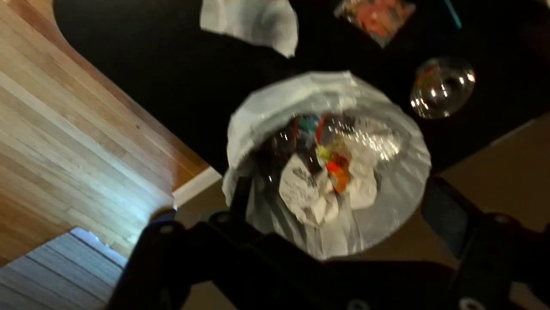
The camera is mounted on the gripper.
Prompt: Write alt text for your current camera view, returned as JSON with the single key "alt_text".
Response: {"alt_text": "Overhead view of a lined trash bin holding crumpled paper and plastic, beside a dark surface and a wood floor."}

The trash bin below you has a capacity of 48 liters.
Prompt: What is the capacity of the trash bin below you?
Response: The trash bin has a capacity of 48 liters.

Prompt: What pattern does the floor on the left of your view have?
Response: Wood planks with visible grain

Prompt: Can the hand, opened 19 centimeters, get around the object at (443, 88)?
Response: yes

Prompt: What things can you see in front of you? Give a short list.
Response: Lined trash bin, crumpled paper, clear plastic, candy-like packet, dark surface, wood floor

